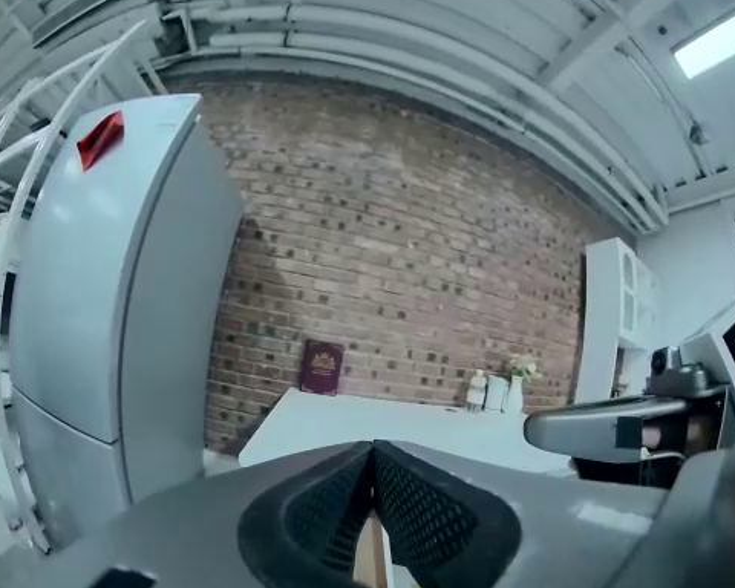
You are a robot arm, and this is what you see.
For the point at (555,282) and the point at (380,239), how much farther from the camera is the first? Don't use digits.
nineteen centimetres
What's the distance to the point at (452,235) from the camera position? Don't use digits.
one hundred seventeen centimetres
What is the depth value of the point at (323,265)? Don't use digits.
one hundred three centimetres
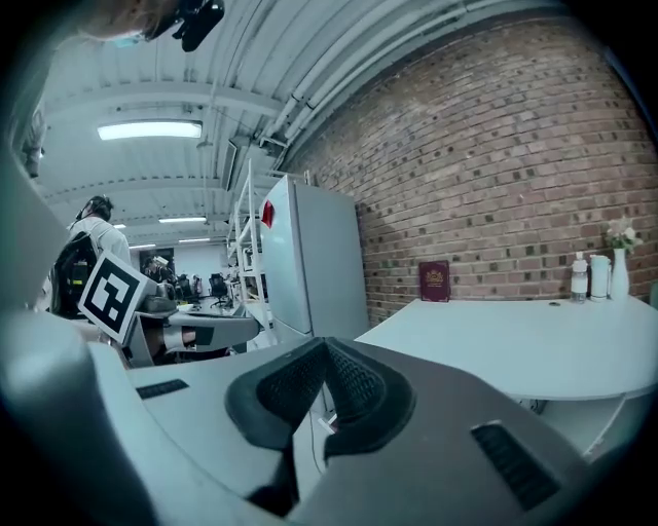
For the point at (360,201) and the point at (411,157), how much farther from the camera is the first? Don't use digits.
thirty-five centimetres
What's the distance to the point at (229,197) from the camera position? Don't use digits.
three hundred fifteen centimetres
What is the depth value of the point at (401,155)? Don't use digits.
eighty-three centimetres
